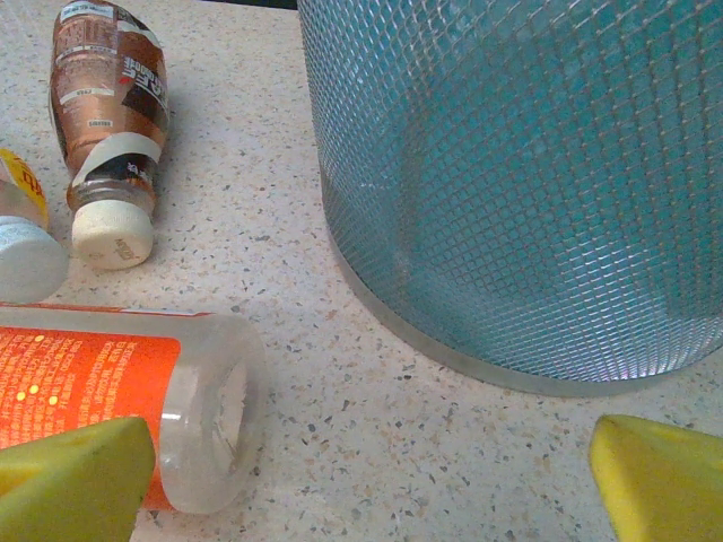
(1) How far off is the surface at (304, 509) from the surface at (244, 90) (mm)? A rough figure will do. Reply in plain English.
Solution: My estimate is 279 mm.
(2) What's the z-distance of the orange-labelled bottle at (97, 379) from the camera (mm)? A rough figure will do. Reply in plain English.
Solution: 111 mm, roughly.
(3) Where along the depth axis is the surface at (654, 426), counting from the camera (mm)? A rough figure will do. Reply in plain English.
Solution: It's about 83 mm away.
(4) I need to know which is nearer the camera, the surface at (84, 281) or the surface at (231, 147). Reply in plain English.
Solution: The closer one is the surface at (84, 281).
